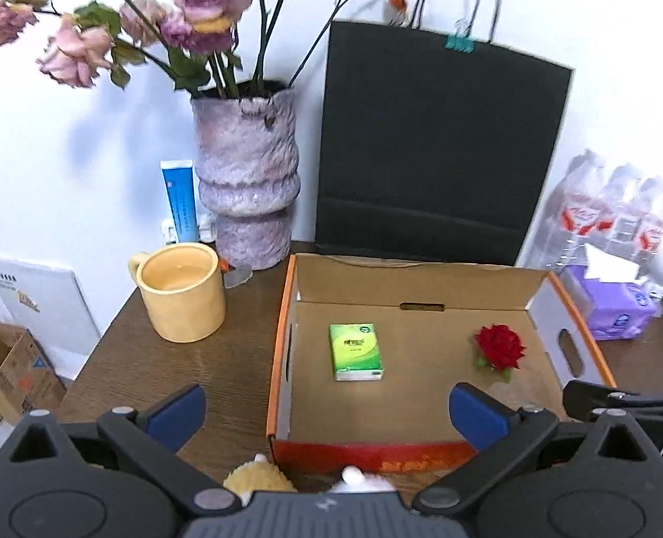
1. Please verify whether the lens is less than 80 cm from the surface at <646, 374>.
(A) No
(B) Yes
B
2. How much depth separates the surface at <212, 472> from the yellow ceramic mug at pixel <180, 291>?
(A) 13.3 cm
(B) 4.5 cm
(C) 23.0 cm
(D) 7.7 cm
D
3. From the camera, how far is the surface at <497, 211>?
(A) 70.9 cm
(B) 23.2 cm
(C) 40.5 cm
C
